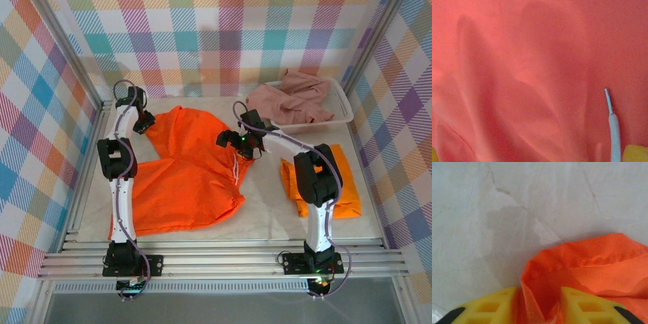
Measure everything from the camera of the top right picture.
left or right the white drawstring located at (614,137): right
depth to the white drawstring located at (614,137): 4.8 inches
